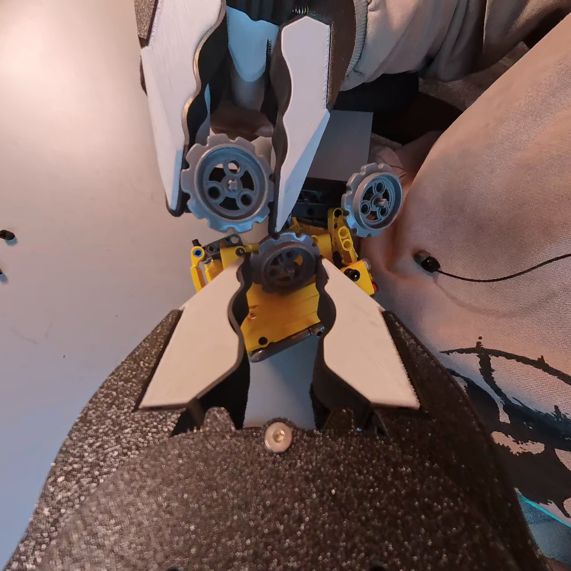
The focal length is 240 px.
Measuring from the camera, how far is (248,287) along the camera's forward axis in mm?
125

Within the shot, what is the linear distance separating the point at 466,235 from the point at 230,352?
20.2 centimetres

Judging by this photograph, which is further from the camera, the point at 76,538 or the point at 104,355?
the point at 104,355

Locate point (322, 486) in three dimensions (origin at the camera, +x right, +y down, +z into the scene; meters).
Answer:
(0.007, 0.038, 0.045)

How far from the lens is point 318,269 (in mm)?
128

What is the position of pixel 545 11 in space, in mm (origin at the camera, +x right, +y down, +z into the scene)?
(222, -234, 204)

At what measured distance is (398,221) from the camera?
24.6cm

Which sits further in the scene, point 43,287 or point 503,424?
point 43,287

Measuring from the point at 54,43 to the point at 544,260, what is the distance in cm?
41.1

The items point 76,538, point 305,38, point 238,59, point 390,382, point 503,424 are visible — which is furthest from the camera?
point 503,424

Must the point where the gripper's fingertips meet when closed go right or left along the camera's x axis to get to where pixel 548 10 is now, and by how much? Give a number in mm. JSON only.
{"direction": "right", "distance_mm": 223}

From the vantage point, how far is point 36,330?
0.609 feet

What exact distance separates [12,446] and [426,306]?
33.4 cm

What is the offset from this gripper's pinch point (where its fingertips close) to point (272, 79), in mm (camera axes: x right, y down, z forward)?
(-7, -91, -30)

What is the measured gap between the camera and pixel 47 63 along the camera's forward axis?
0.204m

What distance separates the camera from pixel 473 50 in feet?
0.845

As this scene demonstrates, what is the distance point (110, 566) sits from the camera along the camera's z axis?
0.120ft

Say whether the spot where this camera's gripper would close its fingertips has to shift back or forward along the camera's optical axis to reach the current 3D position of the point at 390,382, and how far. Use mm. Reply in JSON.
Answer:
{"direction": "back", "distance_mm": 85}

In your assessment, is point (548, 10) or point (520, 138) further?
point (548, 10)

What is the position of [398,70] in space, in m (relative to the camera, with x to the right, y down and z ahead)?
(0.127, -0.242, 0.270)

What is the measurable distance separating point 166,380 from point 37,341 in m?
0.198

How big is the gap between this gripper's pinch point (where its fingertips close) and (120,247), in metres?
0.153

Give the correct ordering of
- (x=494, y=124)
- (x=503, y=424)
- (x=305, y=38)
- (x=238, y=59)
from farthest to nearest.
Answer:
(x=494, y=124), (x=503, y=424), (x=238, y=59), (x=305, y=38)

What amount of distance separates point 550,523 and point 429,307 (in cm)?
47.6

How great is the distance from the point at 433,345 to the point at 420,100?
16.08 inches

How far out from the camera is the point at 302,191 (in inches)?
6.20

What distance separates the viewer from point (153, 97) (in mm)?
99
